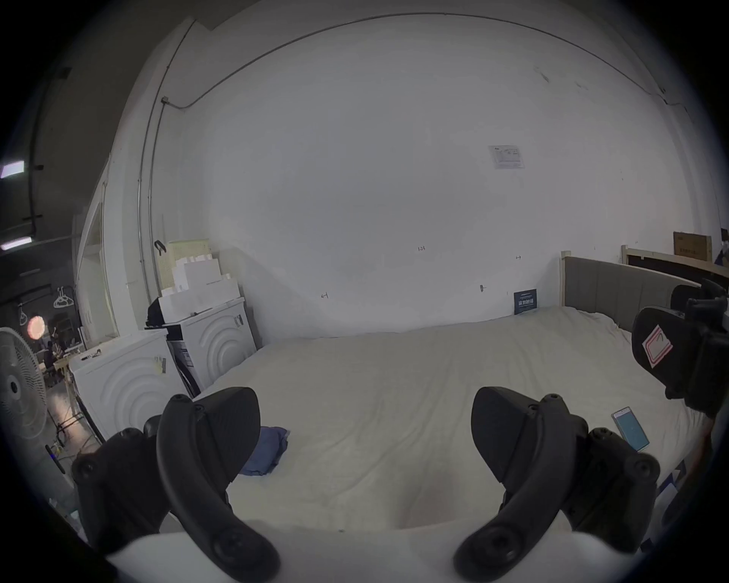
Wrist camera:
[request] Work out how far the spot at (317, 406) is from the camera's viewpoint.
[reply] 67.0cm.
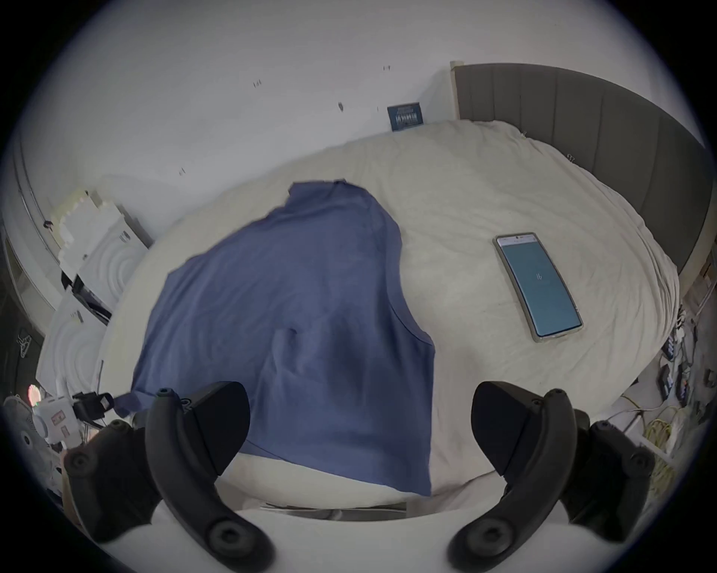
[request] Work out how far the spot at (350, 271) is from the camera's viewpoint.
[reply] 29.9cm.
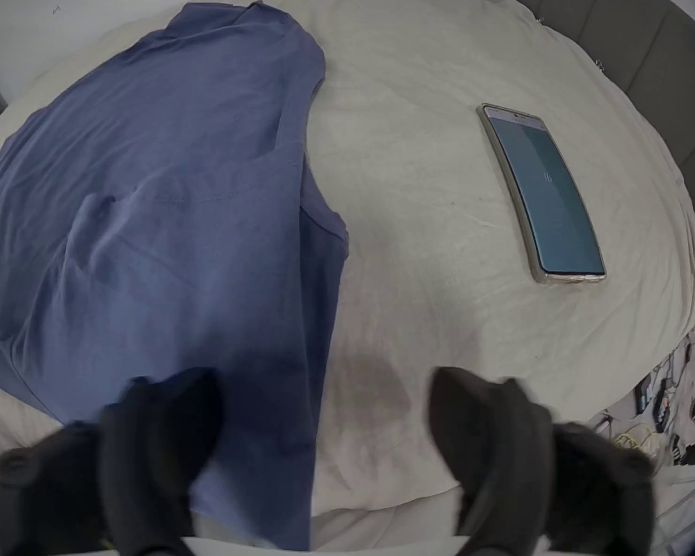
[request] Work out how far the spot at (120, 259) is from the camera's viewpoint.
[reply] 12.1cm.
